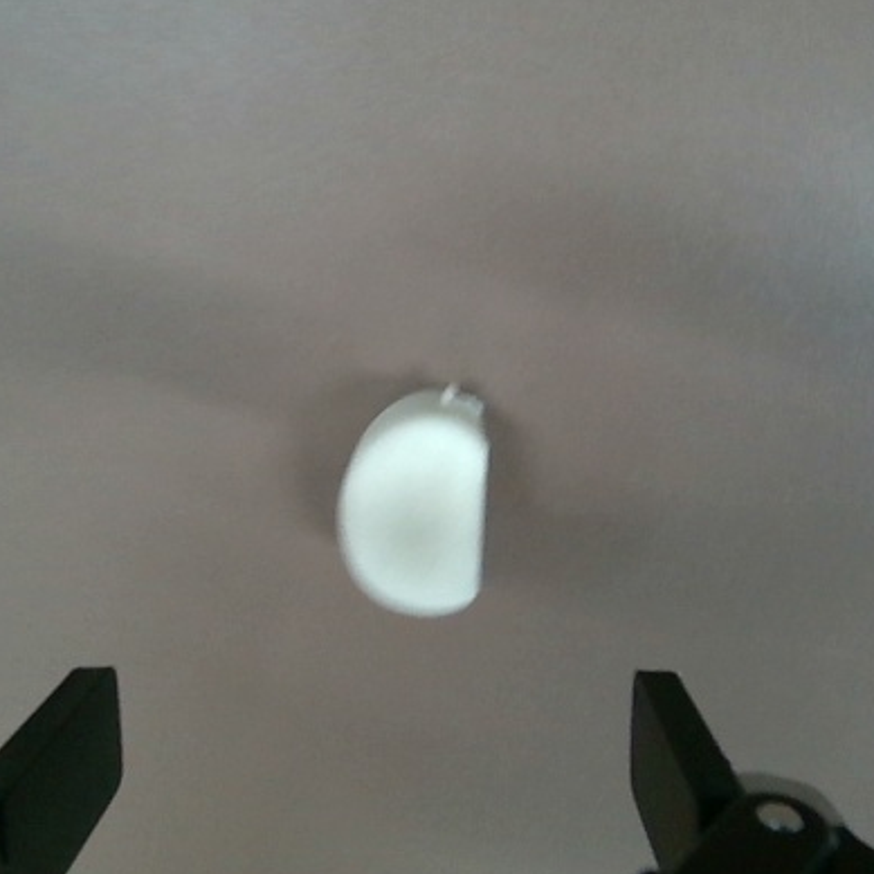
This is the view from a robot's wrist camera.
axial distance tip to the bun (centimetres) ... 8.4
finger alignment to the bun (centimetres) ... right by 0.7 / up by 2.1
